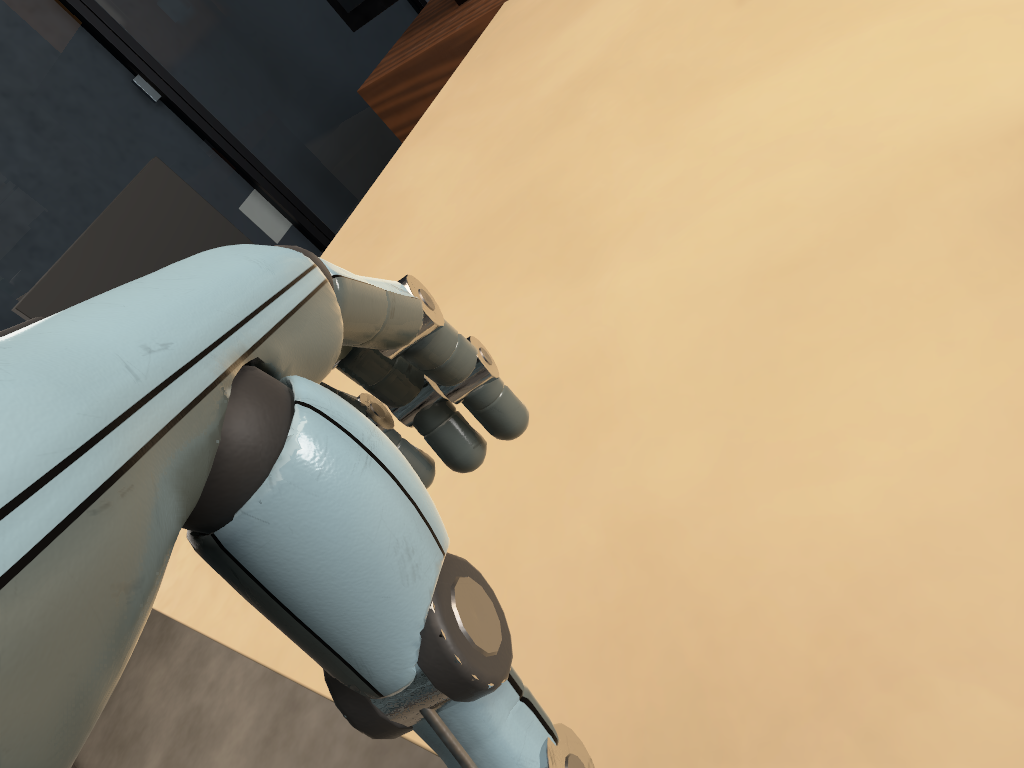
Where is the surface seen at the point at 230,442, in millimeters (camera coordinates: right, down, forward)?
(-37, 8, 100)

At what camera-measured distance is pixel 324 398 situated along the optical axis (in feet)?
0.364

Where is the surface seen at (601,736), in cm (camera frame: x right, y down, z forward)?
(4.3, 16.8, 36.2)

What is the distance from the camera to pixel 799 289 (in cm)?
46.6

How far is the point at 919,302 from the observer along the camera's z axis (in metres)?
0.404

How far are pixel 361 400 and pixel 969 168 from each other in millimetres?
393

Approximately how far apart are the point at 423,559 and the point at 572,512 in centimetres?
36.3

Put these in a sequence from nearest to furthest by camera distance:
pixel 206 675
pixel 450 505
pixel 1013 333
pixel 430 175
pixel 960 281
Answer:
1. pixel 1013 333
2. pixel 960 281
3. pixel 450 505
4. pixel 430 175
5. pixel 206 675

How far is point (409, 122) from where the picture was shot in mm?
2574

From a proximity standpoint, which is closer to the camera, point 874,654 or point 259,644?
point 874,654

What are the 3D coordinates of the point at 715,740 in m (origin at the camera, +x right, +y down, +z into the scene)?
(0.087, 0.153, 0.327)

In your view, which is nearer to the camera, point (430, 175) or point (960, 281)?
point (960, 281)

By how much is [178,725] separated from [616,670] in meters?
2.011

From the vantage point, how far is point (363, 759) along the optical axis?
1506 millimetres

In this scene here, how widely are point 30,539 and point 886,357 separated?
40.8cm

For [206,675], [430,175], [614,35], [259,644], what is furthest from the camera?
[206,675]

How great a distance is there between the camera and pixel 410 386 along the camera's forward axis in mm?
237

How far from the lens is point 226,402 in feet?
0.325

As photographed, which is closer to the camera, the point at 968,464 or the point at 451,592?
the point at 451,592

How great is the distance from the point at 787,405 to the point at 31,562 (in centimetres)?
40.2

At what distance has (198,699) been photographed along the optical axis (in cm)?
201.4

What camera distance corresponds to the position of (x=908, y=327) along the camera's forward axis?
0.398 m

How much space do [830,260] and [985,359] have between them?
0.127m
